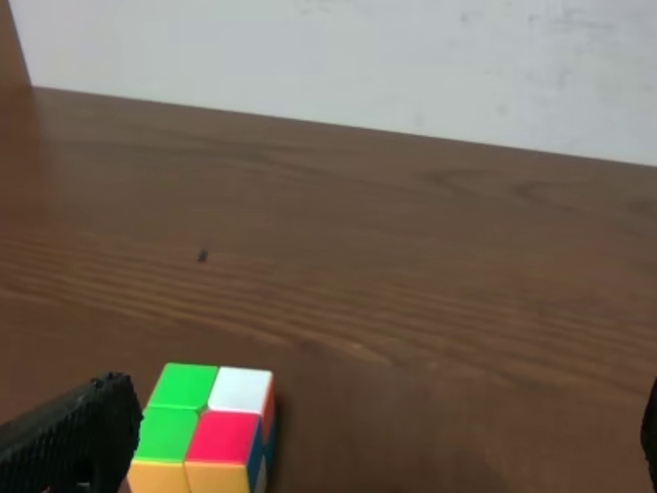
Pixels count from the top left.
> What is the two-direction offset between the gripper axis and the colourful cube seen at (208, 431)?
left by 7.1cm, down by 10.5cm
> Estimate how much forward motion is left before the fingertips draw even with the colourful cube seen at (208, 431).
8.6cm
